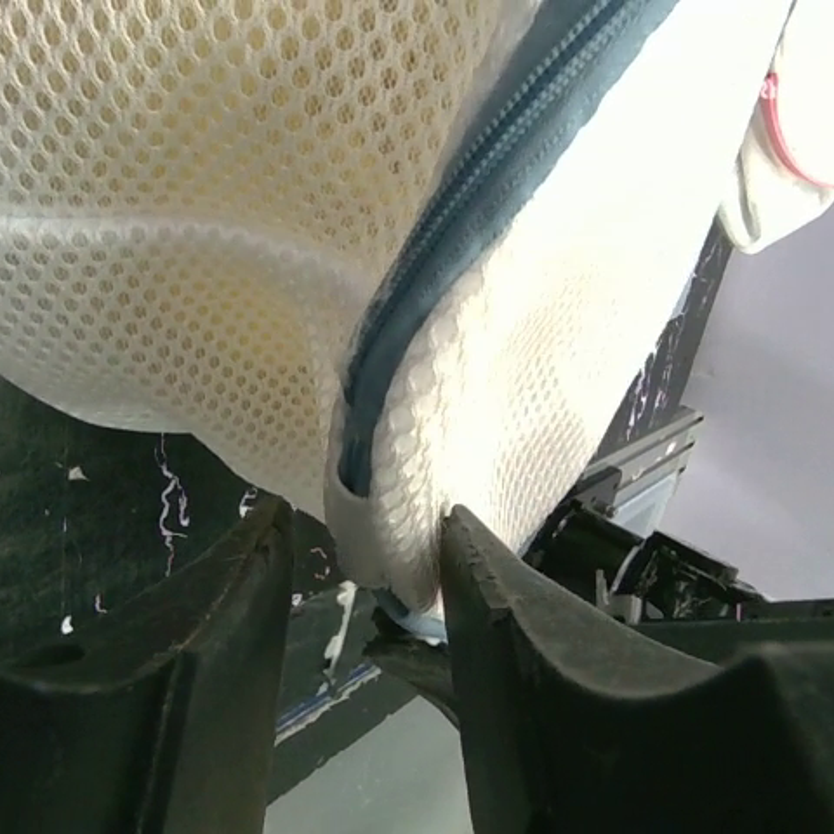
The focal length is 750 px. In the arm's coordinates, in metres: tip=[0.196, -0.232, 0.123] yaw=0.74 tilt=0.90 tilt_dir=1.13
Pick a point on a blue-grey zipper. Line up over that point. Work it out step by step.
Blue-grey zipper: at (586, 39)
Spot straight below the gripper: (71, 348)
Offset right in the image ≈ 0.006 m
Offset up in the image ≈ 0.087 m
Image right, in the arm's axes = (cos(yaw), sin(yaw)) = (cos(0.74), sin(0.74)) = (0.738, 0.674)
Image up, in the arm's axes = (-sin(yaw), cos(yaw)) = (-0.674, 0.738)
Move = offset right · image right + offset up · image up = 0.006 · (0.738, 0.674) + 0.087 · (-0.674, 0.738) = (-0.054, 0.068) m
New position = tip + move = (0.196, -0.232) + (-0.054, 0.068) = (0.142, -0.164) m
Distance to move = √((-0.054)² + 0.068²) = 0.087 m
Lined up before moving (within 0.02 m)? 0.087 ≥ 0.02, so no
